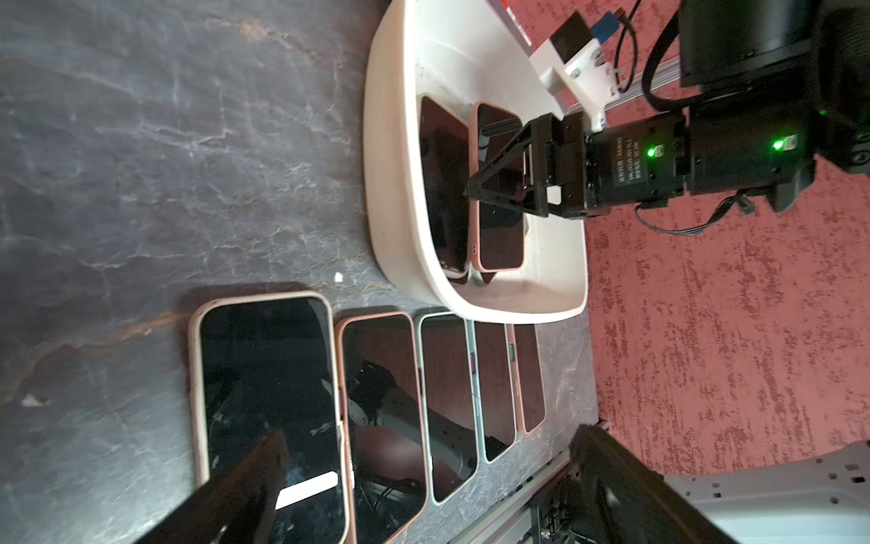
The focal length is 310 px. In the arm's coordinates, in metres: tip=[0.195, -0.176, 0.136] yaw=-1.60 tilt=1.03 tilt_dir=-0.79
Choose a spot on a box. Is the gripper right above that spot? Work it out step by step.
Box: pixel (376, 165)
Going straight down, the gripper lands at: (271, 396)
Gap right in the image ≈ 0.049 m
Gap up in the image ≈ 0.144 m
Image right, in the arm's axes = (cos(yaw), sin(yaw)) = (cos(-1.60), sin(-1.60)) = (-0.029, -1.000)
Image up, in the arm's axes = (-sin(yaw), cos(yaw)) = (1.000, -0.029)
Move = gap right × image right + gap up × image up = 0.049 × (-0.029, -1.000) + 0.144 × (1.000, -0.029) = (0.143, -0.053) m
New position = tip + move = (0.195, -0.176) + (0.143, -0.053) = (0.338, -0.229) m
Distance to move = √(0.143² + (-0.053)²) = 0.153 m
Lined up (within 0.02 m)? 0.153 ≥ 0.02, so no
